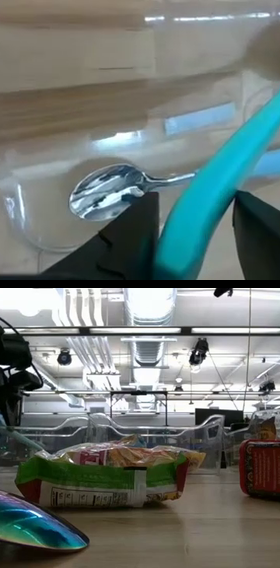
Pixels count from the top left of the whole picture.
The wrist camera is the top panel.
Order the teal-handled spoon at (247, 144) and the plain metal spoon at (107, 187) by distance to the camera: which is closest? teal-handled spoon
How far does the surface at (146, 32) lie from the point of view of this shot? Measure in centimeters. 17
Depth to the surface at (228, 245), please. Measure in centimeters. 22
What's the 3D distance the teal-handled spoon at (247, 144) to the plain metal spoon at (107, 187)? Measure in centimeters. 8
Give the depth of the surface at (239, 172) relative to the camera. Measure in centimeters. 10
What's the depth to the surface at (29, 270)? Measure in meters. 0.18
